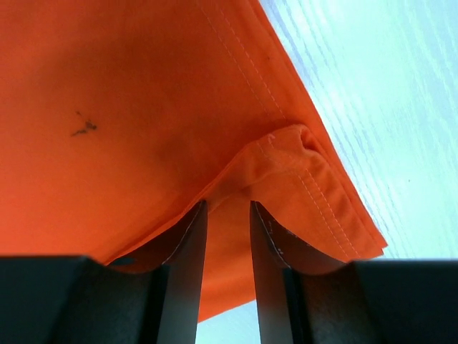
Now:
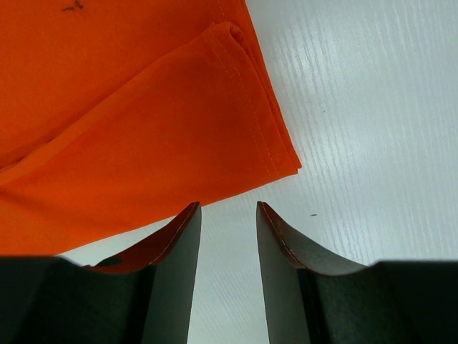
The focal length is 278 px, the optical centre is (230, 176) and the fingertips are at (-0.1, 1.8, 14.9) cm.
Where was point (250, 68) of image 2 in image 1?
[321, 163]
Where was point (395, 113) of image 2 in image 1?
out of view
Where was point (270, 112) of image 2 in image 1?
[349, 203]
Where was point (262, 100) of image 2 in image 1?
[339, 193]
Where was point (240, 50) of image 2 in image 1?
[306, 147]
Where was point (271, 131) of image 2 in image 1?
[352, 223]
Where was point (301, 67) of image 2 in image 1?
[379, 140]
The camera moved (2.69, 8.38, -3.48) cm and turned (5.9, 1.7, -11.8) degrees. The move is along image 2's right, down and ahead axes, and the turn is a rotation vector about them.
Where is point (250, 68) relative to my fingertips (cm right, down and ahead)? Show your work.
In image 1: (321, 163)
Lens distortion: small
With the camera's turn undone = (321, 163) rotated by (-5.9, -1.7, 11.8) degrees = (310, 209)
Shift in y = 209 - 68 = 141 px
Pixels from centre = 209 - 176 = 33 px
Depth = (focal length × move down - pixels from centre × move ahead) / shift = (278 × 8.38 - 33 × (-3.48)) / 141 = (2329.64 - (-114.84)) / 141 = 2444.48 / 141 = 17.3 cm
Right of the camera = (x - centre x) × depth / focal length = (250 - 230) × 17.3 / 278 = 1.2 cm
Down from the camera = (y - centre y) × depth / focal length = (68 - 176) × 17.3 / 278 = -6.7 cm
From the fingertips = (right, down, depth) - fingertips = (1.2, -6.7, 17.3) - (-0.1, 1.8, 14.9) = (1.3, -8.5, 2.4) cm
Is that point where the fingertips would close? no
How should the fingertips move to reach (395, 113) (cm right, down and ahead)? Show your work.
In image 1: out of view, so can't triangulate
Depth ≈ 18.8 cm
Right of the camera = (x - centre x) × depth / focal length = (395 - 230) × 18.8 / 278 = 11.2 cm
Down from the camera = (y - centre y) × depth / focal length = (113 - 176) × 18.8 / 278 = -4.3 cm
From the fingertips = (right, down, depth) - fingertips = (11.2, -4.3, 18.8) - (-0.1, 1.8, 14.9) = (11.3, -6.1, 3.9) cm
Is that point where the fingertips would close? no
